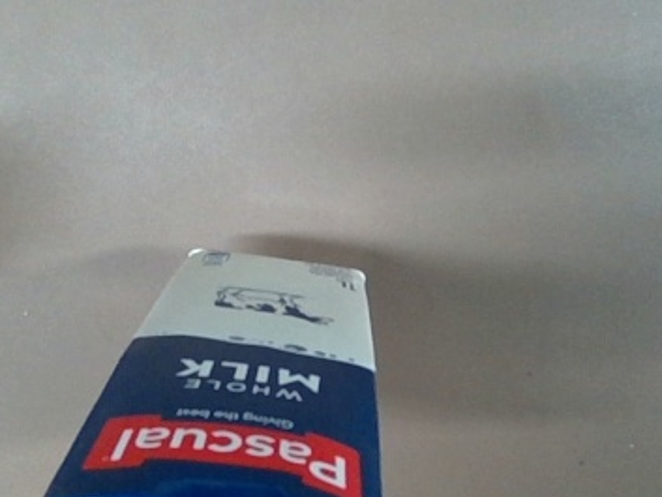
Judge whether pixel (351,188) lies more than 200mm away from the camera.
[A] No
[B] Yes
B
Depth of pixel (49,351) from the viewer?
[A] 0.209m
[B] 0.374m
B
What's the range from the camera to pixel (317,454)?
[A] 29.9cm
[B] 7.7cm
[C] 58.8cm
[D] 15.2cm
D
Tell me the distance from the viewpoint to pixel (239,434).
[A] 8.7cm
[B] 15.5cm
B
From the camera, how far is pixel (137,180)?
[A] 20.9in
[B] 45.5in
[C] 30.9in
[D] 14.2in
D
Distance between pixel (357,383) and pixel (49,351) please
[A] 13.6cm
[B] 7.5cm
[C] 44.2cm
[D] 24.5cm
D
